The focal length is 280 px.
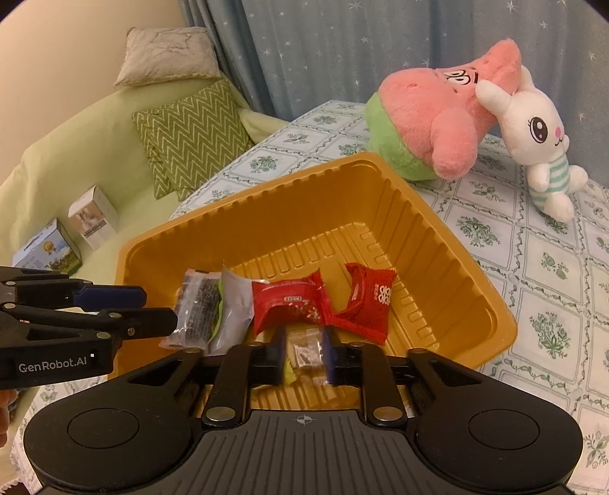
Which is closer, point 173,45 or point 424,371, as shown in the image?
point 424,371

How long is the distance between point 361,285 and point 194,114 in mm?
989

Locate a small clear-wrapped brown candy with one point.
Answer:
(306, 348)

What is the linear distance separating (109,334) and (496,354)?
20.5 cm

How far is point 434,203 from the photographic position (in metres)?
0.301

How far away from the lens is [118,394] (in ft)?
0.183

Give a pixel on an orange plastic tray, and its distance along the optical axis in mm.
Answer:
(437, 243), 190 mm

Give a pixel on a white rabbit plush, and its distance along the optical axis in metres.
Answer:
(536, 152), 0.217 metres

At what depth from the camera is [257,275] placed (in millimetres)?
274

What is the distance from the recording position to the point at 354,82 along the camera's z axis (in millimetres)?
689

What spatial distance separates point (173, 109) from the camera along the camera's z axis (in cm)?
86.7

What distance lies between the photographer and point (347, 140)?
16.39 inches

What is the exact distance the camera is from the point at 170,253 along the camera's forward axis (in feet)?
0.846

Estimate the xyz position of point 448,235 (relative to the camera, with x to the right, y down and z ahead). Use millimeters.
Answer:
(103, -20, 184)

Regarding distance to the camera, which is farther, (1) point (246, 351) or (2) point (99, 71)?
(2) point (99, 71)

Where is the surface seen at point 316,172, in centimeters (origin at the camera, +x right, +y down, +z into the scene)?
(1.1, -8.3, 25.2)

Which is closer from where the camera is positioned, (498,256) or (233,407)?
(233,407)

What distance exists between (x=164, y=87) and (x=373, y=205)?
3.531ft

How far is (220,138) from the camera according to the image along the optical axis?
970 mm

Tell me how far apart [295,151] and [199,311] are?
0.949 feet
